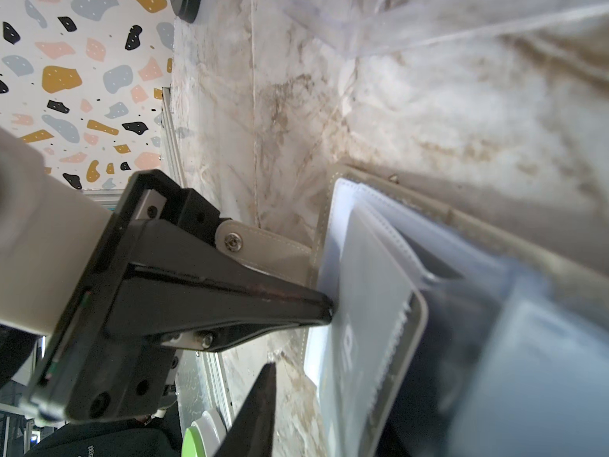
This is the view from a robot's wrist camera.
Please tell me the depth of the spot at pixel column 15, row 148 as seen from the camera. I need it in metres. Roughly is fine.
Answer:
Estimated at 0.06 metres.
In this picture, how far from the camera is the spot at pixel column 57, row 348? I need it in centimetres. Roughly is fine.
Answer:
I'd estimate 9 centimetres.
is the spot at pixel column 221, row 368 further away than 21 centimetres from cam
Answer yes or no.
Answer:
yes
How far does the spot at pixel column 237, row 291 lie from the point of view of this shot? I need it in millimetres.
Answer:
Roughly 98 millimetres.
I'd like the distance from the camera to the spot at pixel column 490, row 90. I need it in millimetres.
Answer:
About 63 millimetres.
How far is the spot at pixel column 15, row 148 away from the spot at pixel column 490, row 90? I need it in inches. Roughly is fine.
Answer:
roughly 5 inches
